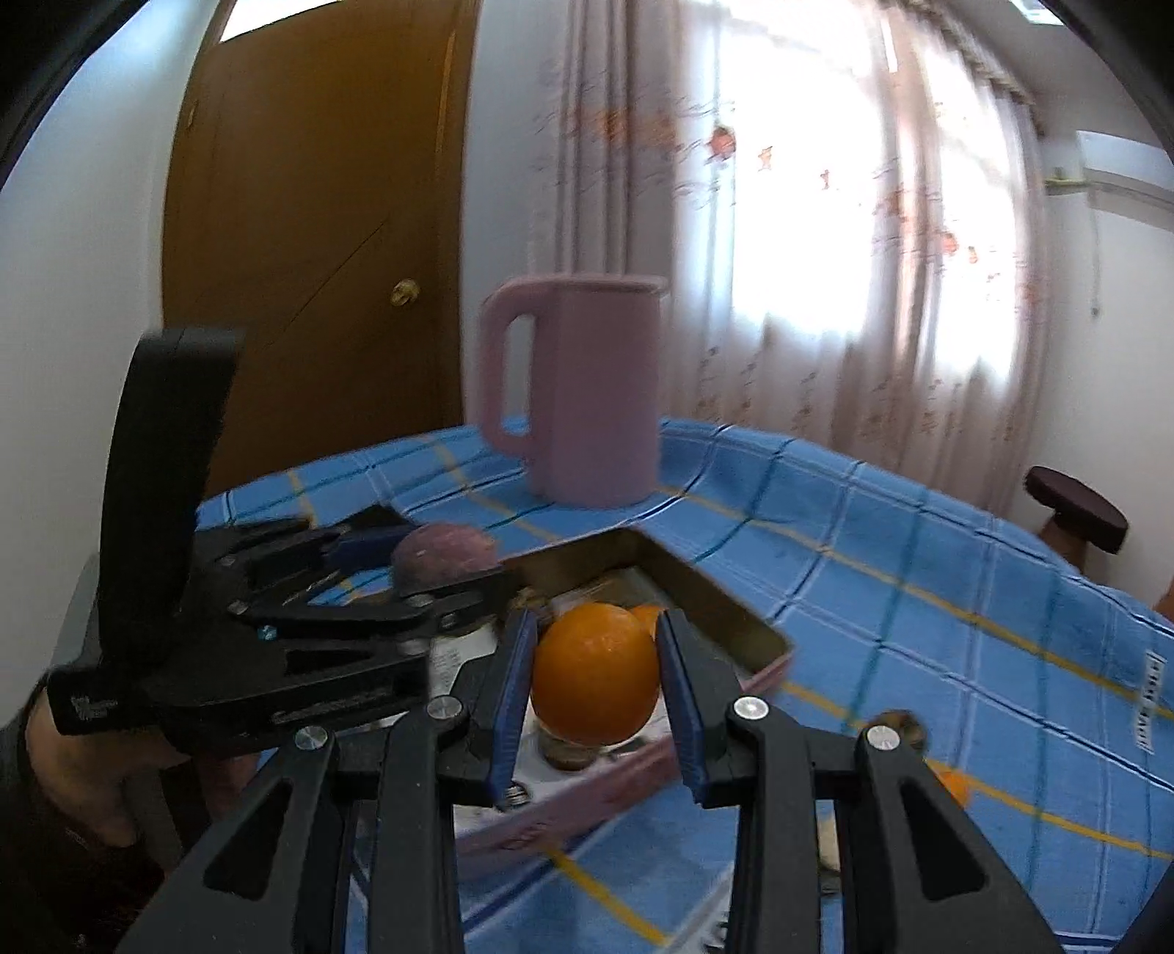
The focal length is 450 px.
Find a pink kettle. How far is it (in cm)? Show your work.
Position in the image: (588, 448)
Endpoints: (479, 385), (658, 393)
Span in pixels = √((658 − 479)² + (393 − 385)²) = 179 px
Actual span ≈ 16.1 cm
Depth = focal length × actual span / span in pixels = 450 × 16.1 / 179 = 40.5 cm
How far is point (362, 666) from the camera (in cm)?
9.9
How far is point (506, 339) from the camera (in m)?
0.358
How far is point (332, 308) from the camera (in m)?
0.830
